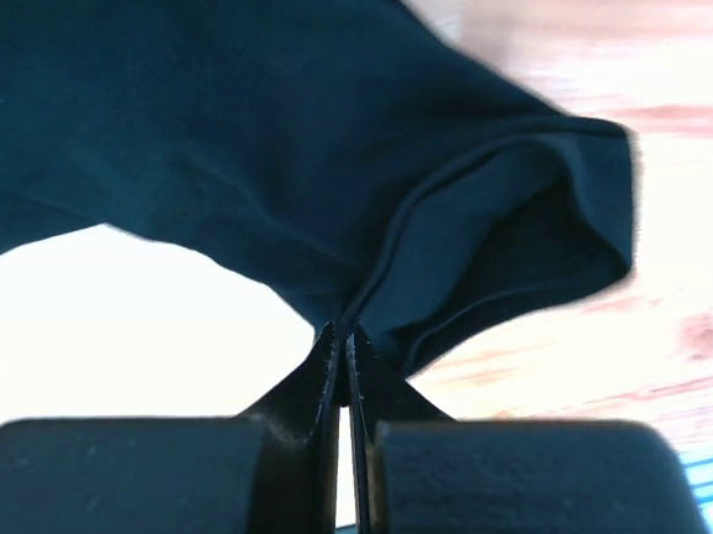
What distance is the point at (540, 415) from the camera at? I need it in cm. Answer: 31.1 centimetres
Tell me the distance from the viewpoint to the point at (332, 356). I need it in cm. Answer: 11.4 centimetres
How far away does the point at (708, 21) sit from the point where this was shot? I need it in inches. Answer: 8.5 inches
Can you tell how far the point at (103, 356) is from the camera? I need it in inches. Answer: 8.9 inches
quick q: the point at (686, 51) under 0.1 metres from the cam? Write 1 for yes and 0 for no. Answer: 0
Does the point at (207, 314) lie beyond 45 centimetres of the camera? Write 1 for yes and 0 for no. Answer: 0
